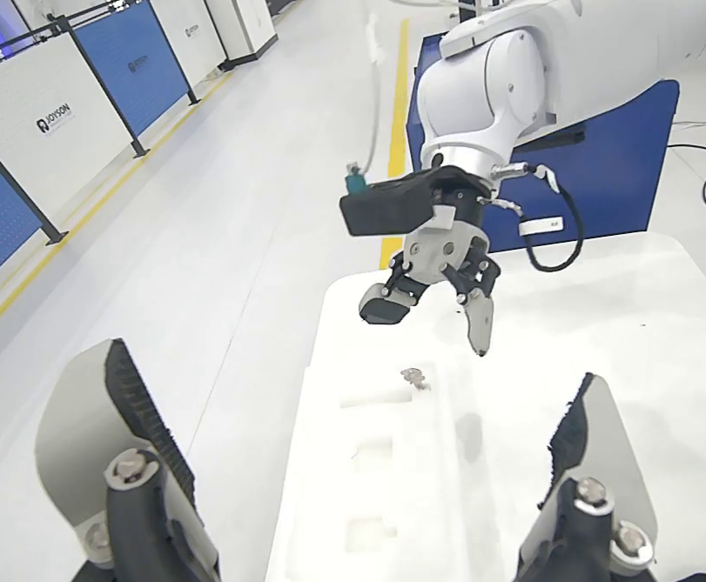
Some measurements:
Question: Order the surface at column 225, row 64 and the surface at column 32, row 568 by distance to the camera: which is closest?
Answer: surface at column 32, row 568

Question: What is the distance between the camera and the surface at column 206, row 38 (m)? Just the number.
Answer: 5.55

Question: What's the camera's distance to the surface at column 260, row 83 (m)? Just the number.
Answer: 5.05

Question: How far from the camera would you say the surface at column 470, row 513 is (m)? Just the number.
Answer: 0.41

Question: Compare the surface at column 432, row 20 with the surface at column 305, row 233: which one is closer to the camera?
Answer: surface at column 305, row 233

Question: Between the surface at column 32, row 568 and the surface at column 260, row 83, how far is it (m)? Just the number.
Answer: 5.05

